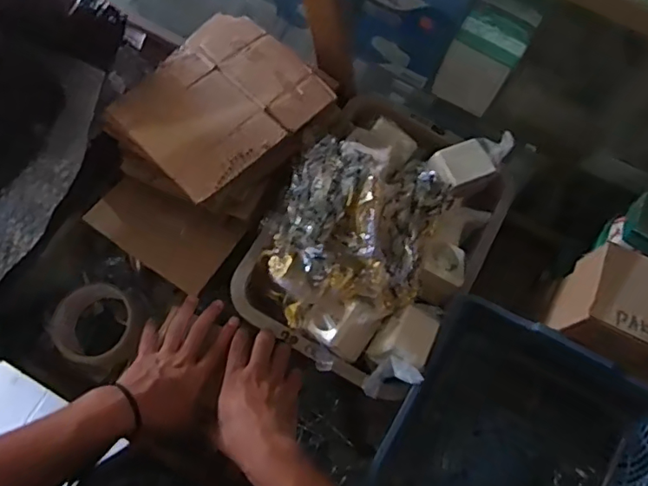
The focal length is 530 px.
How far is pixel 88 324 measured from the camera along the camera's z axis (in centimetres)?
60.8

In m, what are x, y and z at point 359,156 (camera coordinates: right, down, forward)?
(0.039, -0.094, 0.578)

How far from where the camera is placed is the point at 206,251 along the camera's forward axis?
609 millimetres

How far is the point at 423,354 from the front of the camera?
1.709 ft

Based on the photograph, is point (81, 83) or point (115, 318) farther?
point (115, 318)

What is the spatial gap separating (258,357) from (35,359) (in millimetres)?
270

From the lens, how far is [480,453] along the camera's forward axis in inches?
22.21

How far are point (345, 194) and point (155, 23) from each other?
53.1 centimetres

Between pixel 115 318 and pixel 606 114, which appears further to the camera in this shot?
pixel 115 318

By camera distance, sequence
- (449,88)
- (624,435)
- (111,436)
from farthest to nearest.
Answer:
(449,88) > (624,435) > (111,436)

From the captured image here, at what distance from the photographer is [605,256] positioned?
0.49 m

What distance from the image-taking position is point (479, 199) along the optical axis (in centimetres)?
67.6

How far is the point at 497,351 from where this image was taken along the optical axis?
559 millimetres

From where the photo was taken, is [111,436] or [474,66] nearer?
[111,436]

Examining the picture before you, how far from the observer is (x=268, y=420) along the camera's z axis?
1.560 ft

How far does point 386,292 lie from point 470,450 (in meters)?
0.19

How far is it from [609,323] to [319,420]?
32.3 centimetres

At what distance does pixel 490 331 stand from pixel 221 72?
1.334 feet

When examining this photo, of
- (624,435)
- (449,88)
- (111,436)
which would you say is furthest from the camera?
(449,88)

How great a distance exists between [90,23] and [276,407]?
16.93 inches

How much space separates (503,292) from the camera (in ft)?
2.29

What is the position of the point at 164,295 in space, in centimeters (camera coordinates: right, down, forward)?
(-19.5, 6.4, 63.9)

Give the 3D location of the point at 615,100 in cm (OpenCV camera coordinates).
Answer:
(28.9, -14.2, 53.5)
